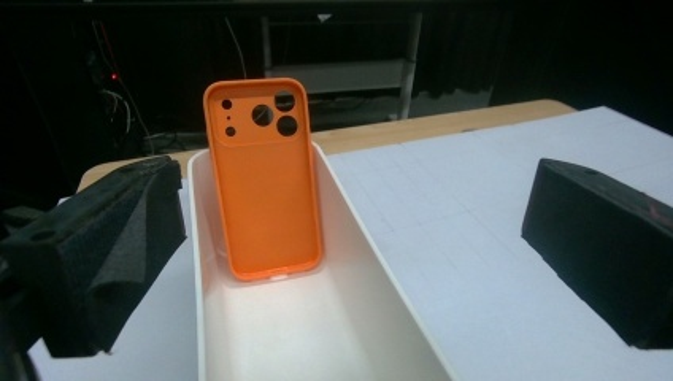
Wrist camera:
Question: Please identify which of the orange phone case at (264, 181) and the long white bin at (381, 270) is nearest the camera.
Answer: the long white bin

Question: The orange phone case at (264, 181) from the long white bin at (381, 270), distance?
Answer: roughly 0.13 m

Question: From this vantage point, how far off is the surface at (329, 70)?
Answer: roughly 1.77 m

Question: The surface at (623, 75) — depth?
Answer: roughly 1.18 m

